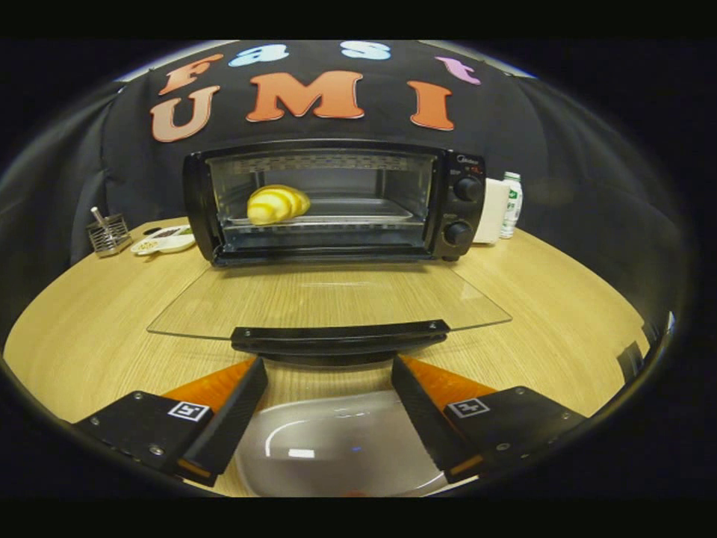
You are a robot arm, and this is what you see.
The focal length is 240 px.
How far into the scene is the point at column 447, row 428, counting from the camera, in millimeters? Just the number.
64
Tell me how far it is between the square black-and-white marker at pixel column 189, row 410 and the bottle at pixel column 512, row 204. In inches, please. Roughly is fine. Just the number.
23
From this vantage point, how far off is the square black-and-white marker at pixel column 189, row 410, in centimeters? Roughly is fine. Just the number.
6
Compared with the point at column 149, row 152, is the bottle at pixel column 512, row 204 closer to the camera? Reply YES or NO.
YES
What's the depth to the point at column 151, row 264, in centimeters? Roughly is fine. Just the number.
29
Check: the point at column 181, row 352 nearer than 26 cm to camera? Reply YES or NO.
YES
